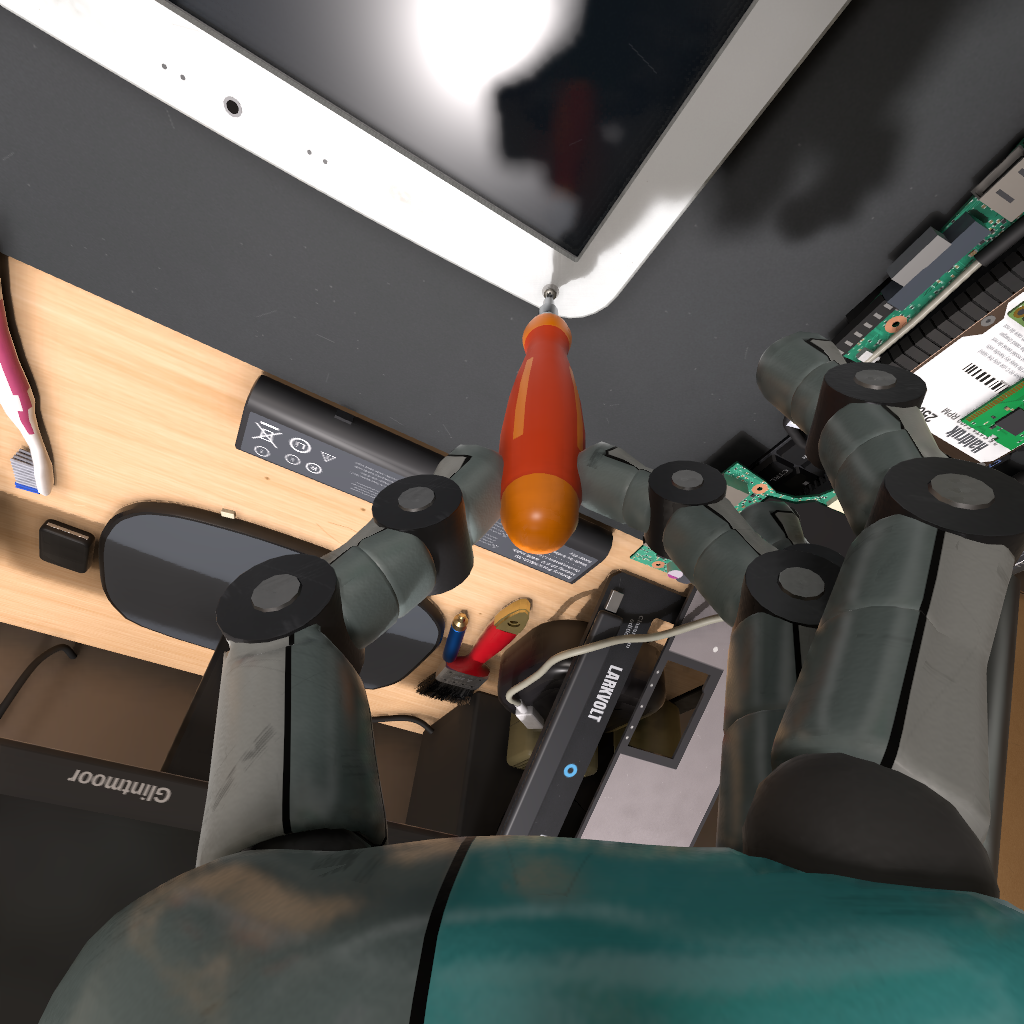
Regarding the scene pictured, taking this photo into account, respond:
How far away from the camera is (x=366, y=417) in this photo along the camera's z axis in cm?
28.4

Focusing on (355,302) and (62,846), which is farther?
(62,846)

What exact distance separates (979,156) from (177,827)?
439mm

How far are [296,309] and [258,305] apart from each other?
0.02m

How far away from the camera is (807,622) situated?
0.08 metres

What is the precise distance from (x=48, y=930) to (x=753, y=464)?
15.39 inches

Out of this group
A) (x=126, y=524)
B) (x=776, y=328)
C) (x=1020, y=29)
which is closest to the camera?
(x=1020, y=29)

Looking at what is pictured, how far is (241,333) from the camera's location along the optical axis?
0.819ft

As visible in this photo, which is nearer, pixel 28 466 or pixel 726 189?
pixel 726 189

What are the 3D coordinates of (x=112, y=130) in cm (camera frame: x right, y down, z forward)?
(-13.2, -12.6, 19.2)

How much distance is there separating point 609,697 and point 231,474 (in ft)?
0.87

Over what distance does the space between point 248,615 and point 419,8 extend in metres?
0.16

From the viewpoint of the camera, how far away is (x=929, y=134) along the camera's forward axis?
6.71 inches

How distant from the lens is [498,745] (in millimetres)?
508

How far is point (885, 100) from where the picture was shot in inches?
6.51

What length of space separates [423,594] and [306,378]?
197 mm

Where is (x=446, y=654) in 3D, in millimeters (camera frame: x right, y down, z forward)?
(-52, 112, 457)

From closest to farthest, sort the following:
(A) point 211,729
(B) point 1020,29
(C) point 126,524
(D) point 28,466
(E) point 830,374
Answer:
(E) point 830,374 → (B) point 1020,29 → (D) point 28,466 → (C) point 126,524 → (A) point 211,729

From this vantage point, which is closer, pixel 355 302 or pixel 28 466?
pixel 355 302

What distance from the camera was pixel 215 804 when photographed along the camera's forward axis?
0.208ft

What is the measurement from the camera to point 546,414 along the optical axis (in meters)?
0.12

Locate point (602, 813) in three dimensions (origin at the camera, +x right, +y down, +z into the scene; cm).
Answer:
(5.8, 19.4, 37.3)

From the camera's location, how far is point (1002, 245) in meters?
0.18
